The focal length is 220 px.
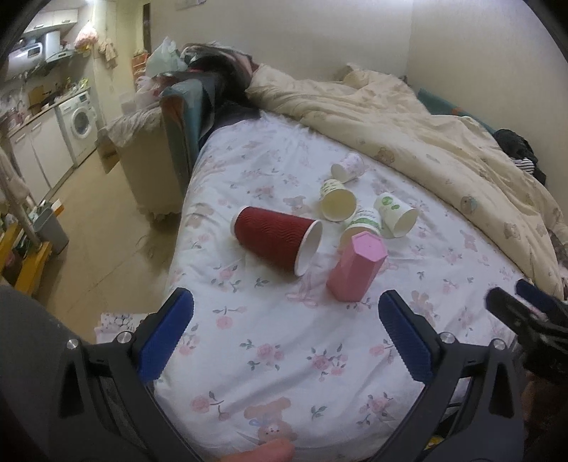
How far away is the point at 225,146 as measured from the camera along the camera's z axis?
57.1 centimetres

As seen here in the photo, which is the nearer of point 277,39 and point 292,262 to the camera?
point 292,262

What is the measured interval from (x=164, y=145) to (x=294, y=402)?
2.685 feet

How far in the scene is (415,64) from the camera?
118.2 centimetres

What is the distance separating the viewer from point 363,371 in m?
0.22

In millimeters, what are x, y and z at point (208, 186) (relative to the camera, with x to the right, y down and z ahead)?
(-164, -88, 438)

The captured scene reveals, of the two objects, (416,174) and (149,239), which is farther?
(149,239)

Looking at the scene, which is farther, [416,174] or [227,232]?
[416,174]

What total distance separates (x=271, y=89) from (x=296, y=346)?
1.04 meters

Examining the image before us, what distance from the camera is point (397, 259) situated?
0.36 meters

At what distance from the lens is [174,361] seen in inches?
7.51

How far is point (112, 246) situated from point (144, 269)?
0.997ft

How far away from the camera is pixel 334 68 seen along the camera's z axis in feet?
4.36

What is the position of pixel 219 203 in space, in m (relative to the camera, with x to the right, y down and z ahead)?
(-0.128, -0.047, 0.408)

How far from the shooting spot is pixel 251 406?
0.587ft

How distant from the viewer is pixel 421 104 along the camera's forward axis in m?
0.94

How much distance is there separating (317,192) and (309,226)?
0.706 feet

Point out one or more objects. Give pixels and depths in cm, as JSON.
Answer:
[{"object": "green-banded cup", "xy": [366, 222], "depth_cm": 33.7}, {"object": "flowered bedsheet", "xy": [284, 355], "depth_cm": 23.1}, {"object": "pink hexagonal cup", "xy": [357, 267], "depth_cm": 26.1}, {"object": "green-leaf cup", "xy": [396, 213], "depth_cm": 37.8}, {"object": "red ribbed cup", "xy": [275, 236], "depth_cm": 29.8}, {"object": "cream cup", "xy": [337, 201], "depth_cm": 39.8}]
